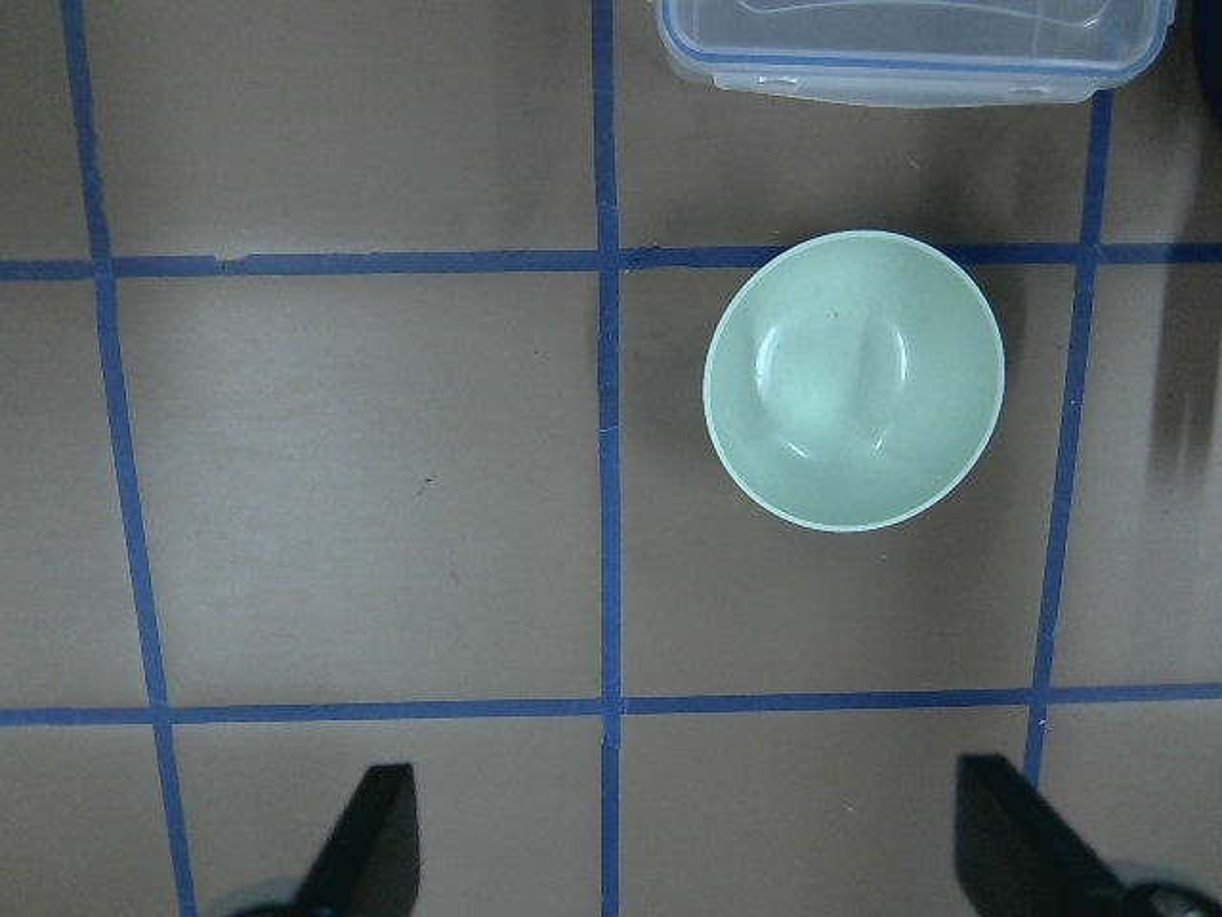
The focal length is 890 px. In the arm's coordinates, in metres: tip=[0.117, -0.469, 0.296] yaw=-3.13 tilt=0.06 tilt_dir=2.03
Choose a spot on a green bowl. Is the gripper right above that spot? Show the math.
Green bowl: at (854, 367)
Where the gripper would land: (627, 482)
Offset right in the picture ≈ 0.114 m
Offset up in the picture ≈ 0.056 m
Picture right, in the arm's axes = (cos(yaw), sin(yaw)) = (cos(-3.13), sin(-3.13)) = (-1.000, -0.012)
Picture up, in the arm's axes = (-sin(yaw), cos(yaw)) = (0.012, -1.000)
Move = offset right · picture right + offset up · picture up = 0.114 · (-1.000, -0.012) + 0.056 · (0.012, -1.000) = (-0.113, -0.057) m
New position = tip + move = (0.117, -0.469) + (-0.113, -0.057) = (0.004, -0.526) m
Length of the move = √((-0.113)² + (-0.057)²) = 0.127 m
Lined up (within 0.02 m)? 0.127 ≥ 0.02, so no
